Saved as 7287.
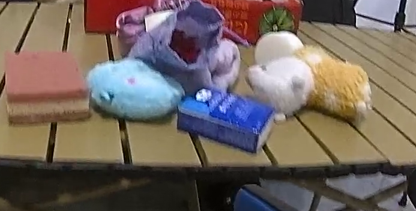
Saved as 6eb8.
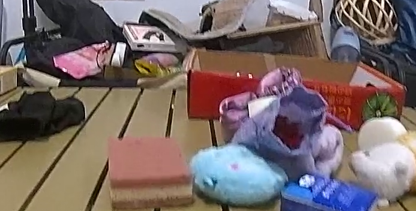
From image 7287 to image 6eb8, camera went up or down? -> up
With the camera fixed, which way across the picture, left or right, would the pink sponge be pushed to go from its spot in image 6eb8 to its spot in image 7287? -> left
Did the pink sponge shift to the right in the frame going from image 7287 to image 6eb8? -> yes
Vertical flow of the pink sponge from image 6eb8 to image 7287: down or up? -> up
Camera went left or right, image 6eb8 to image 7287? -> right
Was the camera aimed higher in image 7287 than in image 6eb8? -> no
